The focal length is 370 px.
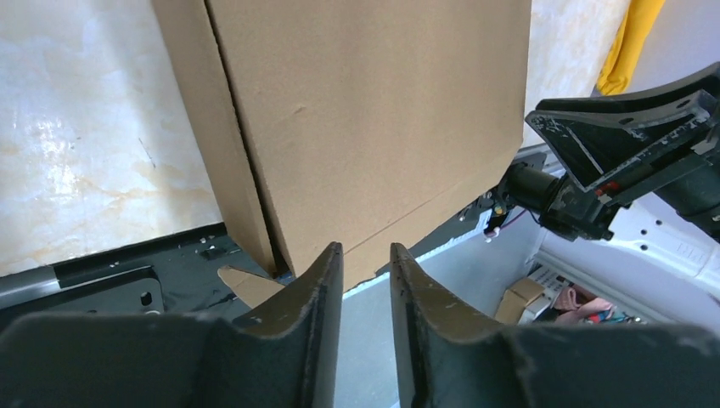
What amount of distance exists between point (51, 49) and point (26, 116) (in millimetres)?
34

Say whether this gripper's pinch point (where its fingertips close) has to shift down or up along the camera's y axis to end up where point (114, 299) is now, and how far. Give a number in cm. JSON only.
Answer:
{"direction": "down", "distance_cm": 4.1}

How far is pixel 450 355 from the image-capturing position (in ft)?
0.15

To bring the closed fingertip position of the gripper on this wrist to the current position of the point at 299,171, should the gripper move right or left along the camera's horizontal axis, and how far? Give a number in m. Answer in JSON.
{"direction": "left", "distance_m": 0.035}

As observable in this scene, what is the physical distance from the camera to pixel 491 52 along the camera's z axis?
0.27 m

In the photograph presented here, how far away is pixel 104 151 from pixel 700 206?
380 mm

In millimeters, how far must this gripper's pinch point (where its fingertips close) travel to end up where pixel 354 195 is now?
77

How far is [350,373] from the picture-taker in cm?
49.9

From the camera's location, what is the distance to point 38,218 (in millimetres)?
190

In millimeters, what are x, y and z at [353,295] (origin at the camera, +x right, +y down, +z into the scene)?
(-14, 104, 420)

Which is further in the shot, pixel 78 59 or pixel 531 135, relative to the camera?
pixel 531 135

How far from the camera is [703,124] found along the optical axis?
222 mm

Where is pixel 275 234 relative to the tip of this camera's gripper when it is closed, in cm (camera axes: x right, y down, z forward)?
(-5.0, -0.3, 5.3)

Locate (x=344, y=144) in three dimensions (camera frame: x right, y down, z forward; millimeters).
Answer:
(-12, -33, 204)

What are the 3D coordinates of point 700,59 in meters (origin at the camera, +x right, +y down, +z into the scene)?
(0.575, -0.247, 0.623)

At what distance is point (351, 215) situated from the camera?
0.740 feet

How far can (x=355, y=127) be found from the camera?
0.20 m

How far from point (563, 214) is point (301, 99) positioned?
1.419ft

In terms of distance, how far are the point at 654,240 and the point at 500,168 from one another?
269 millimetres

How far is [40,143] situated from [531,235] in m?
0.82

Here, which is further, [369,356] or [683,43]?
[683,43]

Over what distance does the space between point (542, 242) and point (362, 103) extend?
82.5 centimetres

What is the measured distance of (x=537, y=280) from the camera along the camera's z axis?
0.91 m

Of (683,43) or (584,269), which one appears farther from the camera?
(584,269)

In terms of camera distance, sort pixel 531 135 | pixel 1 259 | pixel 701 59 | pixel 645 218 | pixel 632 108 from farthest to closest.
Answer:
pixel 701 59, pixel 531 135, pixel 645 218, pixel 632 108, pixel 1 259

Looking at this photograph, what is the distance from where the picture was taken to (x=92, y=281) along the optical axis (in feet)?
0.72

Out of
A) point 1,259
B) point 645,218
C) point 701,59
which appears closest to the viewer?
point 1,259
